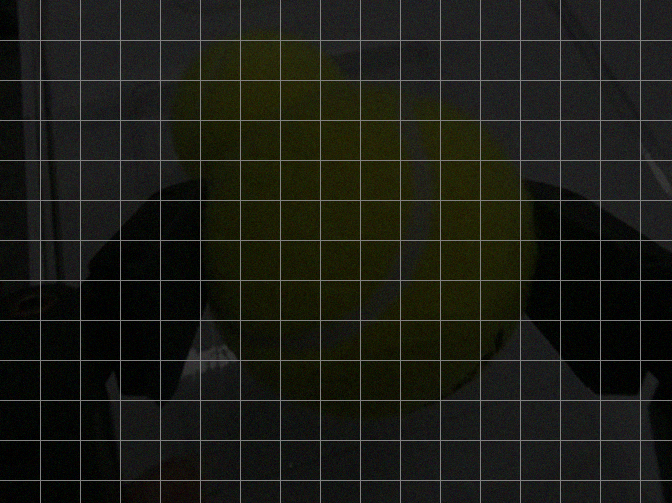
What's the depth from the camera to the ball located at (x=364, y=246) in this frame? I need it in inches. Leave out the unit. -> 3.0
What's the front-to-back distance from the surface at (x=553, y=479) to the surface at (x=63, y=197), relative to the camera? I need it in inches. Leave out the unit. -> 1.2
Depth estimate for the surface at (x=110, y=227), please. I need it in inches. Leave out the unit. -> 7.3
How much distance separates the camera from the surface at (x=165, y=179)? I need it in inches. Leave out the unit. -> 7.7
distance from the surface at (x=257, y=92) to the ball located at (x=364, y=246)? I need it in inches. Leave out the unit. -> 3.1
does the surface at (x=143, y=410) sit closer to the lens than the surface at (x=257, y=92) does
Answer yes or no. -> no
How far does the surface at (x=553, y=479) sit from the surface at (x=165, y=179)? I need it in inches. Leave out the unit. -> 7.5
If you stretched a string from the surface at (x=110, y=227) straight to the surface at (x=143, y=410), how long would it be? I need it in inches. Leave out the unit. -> 3.0
